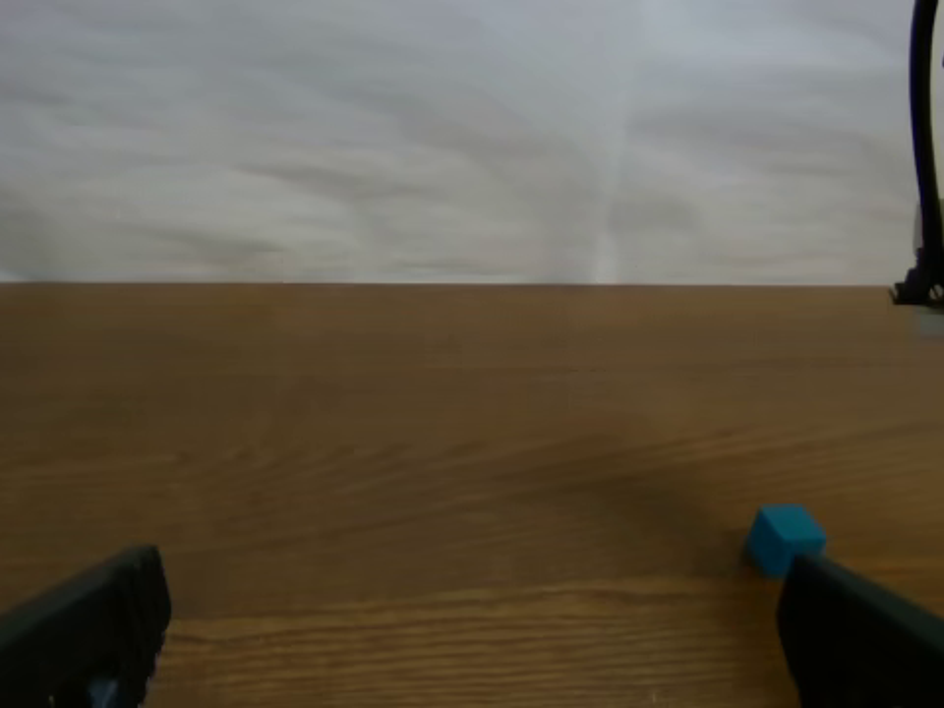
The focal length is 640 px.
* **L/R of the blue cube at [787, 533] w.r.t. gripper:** right
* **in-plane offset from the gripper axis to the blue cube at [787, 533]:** right: 0.16 meters, down: 0.16 meters
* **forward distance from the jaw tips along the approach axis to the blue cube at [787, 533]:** 0.20 meters
